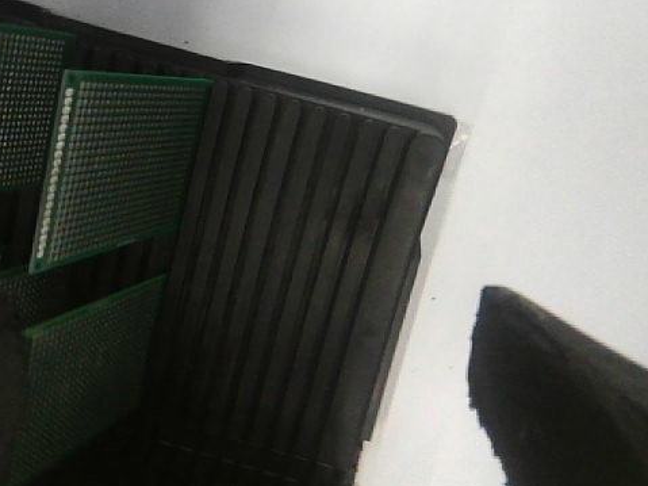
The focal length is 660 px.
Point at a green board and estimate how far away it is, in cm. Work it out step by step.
Pixel: (125, 134)
Endpoints: (108, 249), (137, 76)
Size in the image = √((137 - 108)² + (249 - 76)²) = 175 px
Actual size ≈ 5.9 cm
Depth = focal length · actual size / size in the image = 660 · 5.9 / 175 = 22.3 cm
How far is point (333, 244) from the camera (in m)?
0.250
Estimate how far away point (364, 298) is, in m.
0.251
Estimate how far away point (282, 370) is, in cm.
26.2
